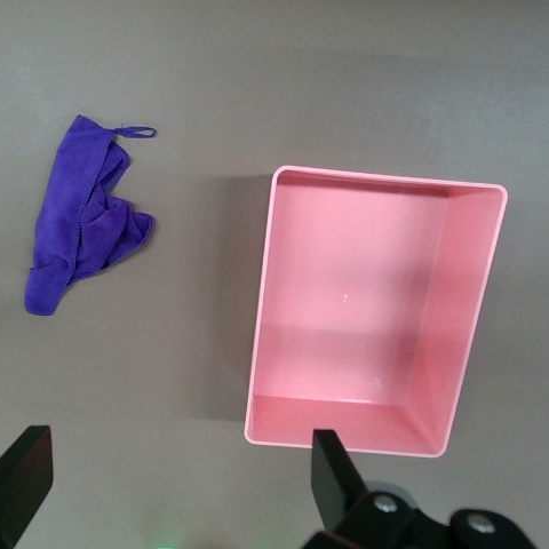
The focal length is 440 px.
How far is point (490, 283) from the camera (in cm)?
56.9
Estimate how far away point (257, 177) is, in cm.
54.5
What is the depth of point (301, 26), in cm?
50.3
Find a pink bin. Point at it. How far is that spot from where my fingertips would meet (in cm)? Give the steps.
Where the fingertips would meet: at (186, 437), depth ≈ 16.4 cm
Pink bin: at (374, 277), depth ≈ 56.6 cm
Ahead = object depth − fingertip depth = 56.6 − 16.4 = 40.2 cm
Right of the fingertips ≈ 21.4 cm
Down from the fingertips ≈ -5.8 cm
Total distance = √(ahead² + right² + down²) = √(40.2² + 21.4² + (-5.8)²) = 45.9 cm
